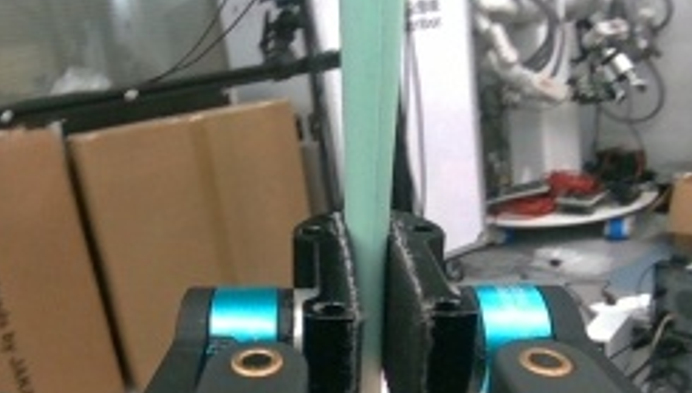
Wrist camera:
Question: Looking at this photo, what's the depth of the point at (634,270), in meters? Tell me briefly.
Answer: From where the picture was taken, the point at (634,270) is about 2.502 meters away.

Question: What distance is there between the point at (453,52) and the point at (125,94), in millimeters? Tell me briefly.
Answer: The distance from the point at (453,52) to the point at (125,94) is 1594 millimeters.

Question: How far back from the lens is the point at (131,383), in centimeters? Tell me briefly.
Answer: Along the camera's viewing axis, the point at (131,383) is 198.5 centimeters out.

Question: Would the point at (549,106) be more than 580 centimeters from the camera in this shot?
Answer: no

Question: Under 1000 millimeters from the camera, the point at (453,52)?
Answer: no

